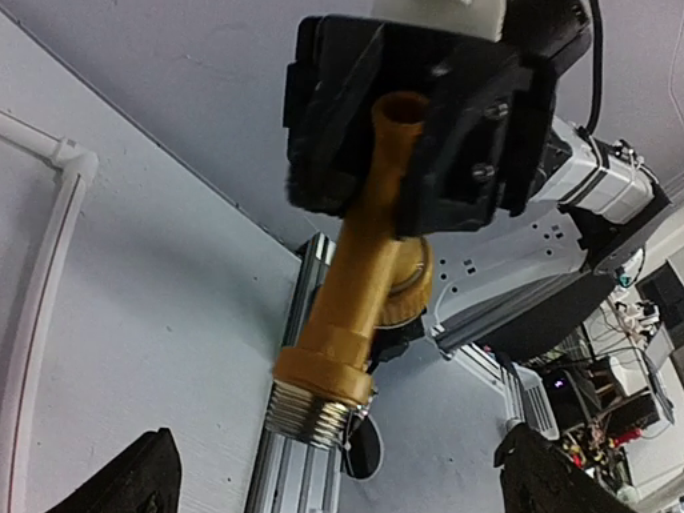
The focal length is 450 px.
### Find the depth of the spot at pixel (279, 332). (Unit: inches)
Depth: 21.2 inches.

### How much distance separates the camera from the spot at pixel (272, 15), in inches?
It's roughly 18.8 inches from the lens.

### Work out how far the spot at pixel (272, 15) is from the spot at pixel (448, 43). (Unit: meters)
That's roughly 0.421 meters.

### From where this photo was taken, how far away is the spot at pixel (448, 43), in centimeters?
13.5 centimeters, roughly.

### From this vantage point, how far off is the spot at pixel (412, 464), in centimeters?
It's roughly 55.9 centimeters from the lens.

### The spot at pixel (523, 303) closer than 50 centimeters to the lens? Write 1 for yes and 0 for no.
0

